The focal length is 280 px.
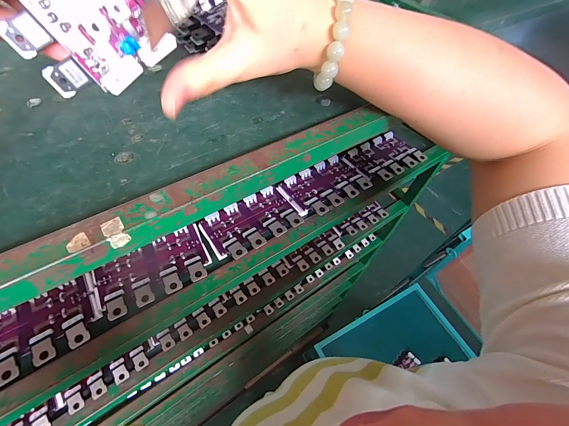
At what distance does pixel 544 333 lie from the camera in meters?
0.18

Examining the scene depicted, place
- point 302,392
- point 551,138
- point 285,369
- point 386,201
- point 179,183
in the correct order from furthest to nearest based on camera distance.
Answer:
point 285,369, point 386,201, point 302,392, point 551,138, point 179,183

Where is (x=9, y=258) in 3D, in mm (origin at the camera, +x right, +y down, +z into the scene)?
(-135, 22, 137)

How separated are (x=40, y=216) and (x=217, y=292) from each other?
0.524ft

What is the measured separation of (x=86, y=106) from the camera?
22.6 centimetres

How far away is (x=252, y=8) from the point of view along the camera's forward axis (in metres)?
0.15

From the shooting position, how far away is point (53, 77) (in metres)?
0.16

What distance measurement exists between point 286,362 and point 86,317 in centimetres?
118.5

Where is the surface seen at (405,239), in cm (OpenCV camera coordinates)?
(77.4, 16.9, 177.9)

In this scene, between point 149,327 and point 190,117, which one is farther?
point 149,327

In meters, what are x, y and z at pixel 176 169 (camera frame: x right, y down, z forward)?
(-0.074, -0.030, 0.191)

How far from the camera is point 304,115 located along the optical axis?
23.3 centimetres

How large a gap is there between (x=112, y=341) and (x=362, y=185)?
0.31 m

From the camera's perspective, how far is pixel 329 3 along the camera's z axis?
18.1cm

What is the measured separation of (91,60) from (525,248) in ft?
1.04

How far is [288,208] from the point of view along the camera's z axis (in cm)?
33.5

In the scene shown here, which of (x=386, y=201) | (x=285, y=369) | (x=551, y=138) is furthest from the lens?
(x=285, y=369)

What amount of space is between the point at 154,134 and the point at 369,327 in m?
1.11

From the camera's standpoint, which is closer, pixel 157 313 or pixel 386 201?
pixel 157 313

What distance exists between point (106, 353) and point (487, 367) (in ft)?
1.00

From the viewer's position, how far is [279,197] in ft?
1.14

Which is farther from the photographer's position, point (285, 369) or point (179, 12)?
point (285, 369)

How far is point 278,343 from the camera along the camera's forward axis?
97.2 centimetres
